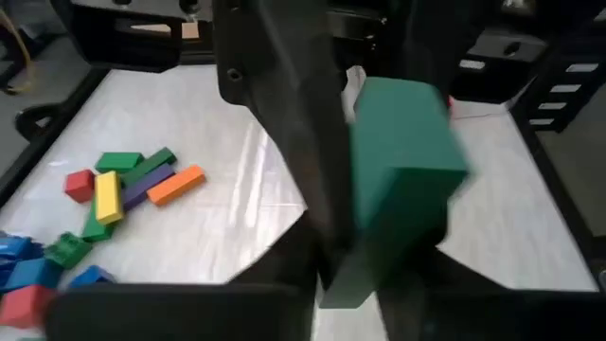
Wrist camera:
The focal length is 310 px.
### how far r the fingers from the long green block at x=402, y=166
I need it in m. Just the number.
0.061

